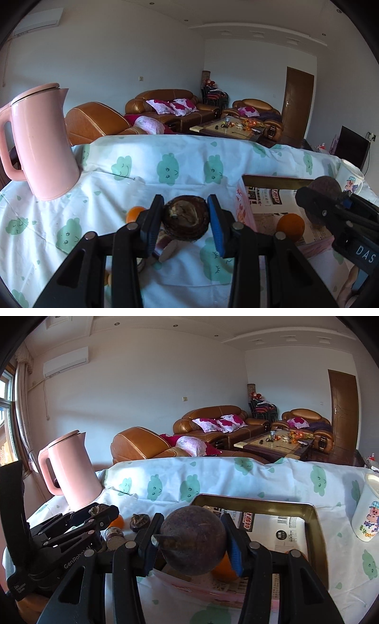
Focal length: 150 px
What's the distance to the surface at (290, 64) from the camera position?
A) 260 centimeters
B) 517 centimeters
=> A)
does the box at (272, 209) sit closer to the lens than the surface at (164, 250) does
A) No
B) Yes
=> A)
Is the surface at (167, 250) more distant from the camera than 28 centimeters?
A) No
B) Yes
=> A)
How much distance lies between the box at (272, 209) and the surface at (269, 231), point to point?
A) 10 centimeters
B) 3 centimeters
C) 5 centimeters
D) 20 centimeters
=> C)
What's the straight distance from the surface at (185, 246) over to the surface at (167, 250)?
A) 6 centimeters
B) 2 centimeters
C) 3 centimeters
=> C)
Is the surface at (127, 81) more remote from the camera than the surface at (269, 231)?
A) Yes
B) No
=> A)
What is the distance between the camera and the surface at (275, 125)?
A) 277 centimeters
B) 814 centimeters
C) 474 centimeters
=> A)
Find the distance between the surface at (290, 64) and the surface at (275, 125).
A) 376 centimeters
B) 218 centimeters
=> B)
